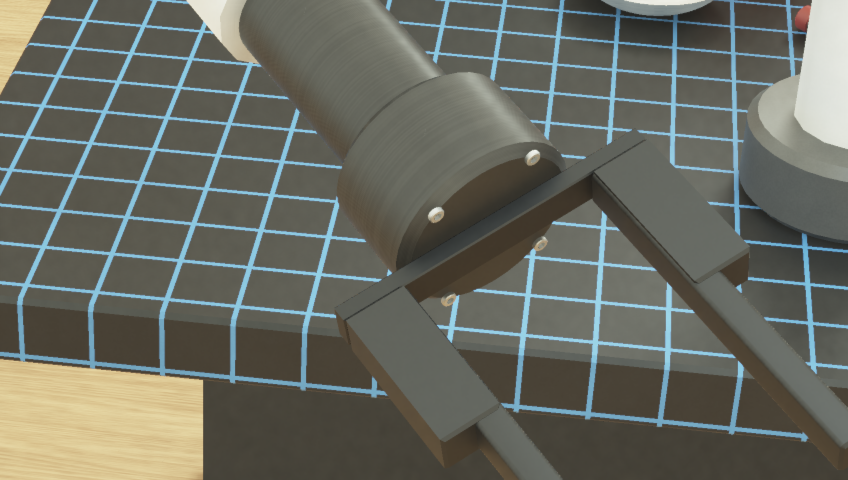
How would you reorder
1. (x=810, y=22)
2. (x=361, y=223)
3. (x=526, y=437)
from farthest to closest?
(x=810, y=22)
(x=361, y=223)
(x=526, y=437)

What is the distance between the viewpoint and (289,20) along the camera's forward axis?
71.4cm

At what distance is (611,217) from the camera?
2.253 feet

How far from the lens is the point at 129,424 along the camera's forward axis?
1.84 m

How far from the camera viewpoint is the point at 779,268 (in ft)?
2.97

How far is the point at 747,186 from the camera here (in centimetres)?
94.4

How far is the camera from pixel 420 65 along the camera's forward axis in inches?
27.53

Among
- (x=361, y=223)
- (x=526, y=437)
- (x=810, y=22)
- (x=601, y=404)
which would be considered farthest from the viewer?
(x=810, y=22)

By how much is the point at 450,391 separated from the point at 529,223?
6.7 cm

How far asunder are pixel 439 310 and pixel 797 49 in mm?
283

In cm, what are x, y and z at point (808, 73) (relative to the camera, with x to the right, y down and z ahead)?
(15.5, -6.7, 92.1)

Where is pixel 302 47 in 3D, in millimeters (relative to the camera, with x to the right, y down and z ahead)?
(-38, -60, 709)

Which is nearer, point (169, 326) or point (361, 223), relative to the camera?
point (361, 223)

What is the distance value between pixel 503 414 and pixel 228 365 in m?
0.25

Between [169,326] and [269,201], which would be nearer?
[169,326]

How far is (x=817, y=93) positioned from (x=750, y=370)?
0.29 metres

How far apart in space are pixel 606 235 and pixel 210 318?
6.64 inches

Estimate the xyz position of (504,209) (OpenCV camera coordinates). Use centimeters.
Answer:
(2.4, -0.9, 67.9)

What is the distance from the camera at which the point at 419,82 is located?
2.272ft

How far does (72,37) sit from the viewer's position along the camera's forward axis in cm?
103.9

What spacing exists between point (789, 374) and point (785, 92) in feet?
1.11

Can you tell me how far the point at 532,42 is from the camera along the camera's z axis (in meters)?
1.06
